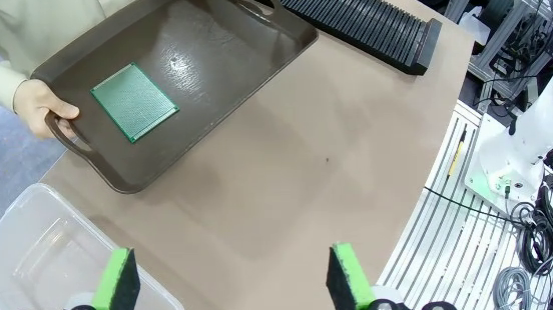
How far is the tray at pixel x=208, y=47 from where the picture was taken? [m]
Around 0.579 meters
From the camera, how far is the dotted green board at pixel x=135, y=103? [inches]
Around 20.8 inches
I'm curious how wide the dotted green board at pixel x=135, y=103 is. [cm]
Around 8.5 centimeters
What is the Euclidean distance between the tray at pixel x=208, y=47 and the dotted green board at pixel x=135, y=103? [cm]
Around 15.3 centimeters
